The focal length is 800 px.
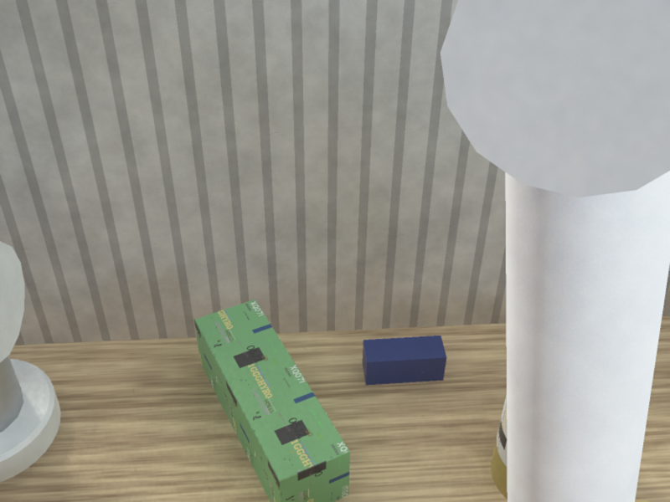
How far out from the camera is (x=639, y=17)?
186mm

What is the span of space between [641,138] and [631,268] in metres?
0.058

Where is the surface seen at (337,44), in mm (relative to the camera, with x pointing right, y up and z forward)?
(2, 217, 841)

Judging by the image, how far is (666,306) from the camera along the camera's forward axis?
3.725 ft

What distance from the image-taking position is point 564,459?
0.305m

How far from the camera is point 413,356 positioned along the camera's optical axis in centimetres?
82.2

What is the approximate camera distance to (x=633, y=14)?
7.35 inches

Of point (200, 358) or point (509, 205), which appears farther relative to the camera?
point (200, 358)

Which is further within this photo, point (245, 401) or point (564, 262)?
point (245, 401)

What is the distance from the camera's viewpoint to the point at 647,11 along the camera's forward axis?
0.185 m

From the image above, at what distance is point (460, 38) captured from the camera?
209mm

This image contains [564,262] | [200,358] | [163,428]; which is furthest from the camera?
[200,358]

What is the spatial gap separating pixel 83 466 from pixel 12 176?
0.356 m

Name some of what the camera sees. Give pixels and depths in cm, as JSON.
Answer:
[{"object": "box", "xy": [272, 407], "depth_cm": 72.8}, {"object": "block", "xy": [404, 360], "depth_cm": 81.7}]

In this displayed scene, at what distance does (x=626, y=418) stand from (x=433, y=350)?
53.7 cm

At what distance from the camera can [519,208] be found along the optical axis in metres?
0.254

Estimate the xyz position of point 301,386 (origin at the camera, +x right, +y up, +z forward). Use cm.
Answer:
(-3.2, -12.7, 74.7)

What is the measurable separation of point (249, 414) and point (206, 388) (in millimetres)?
124
